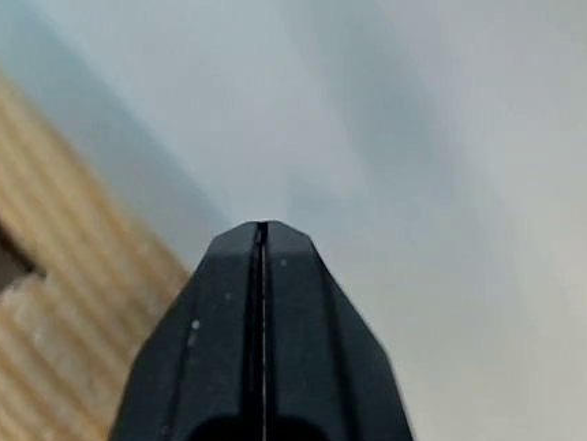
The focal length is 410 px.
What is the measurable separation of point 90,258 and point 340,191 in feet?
0.232

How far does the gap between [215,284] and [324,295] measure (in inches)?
0.74

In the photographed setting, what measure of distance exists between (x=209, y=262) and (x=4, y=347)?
4.0 centimetres

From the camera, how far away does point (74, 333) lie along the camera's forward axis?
80mm

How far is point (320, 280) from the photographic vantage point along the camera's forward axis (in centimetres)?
7.1

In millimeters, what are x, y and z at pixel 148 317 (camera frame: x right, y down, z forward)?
(-31, 21, 88)

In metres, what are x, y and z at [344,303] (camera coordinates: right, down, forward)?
(0.008, 0.014, 0.068)

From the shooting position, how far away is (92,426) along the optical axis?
0.079 meters

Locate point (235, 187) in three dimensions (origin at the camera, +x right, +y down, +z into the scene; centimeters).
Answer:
(-1.7, -0.9, 11.6)

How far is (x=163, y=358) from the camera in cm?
6.1

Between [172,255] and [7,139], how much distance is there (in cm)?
4.5

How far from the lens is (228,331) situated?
0.062 m

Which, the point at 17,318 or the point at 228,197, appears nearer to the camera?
the point at 17,318

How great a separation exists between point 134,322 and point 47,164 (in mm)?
41

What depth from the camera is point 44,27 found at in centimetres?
11.4

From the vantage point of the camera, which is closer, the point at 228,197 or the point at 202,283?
the point at 202,283

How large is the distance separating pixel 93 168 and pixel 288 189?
53 mm

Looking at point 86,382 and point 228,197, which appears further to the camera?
point 228,197

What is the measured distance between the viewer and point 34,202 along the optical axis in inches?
3.47

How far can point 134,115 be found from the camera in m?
0.115

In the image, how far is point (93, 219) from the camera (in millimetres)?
91
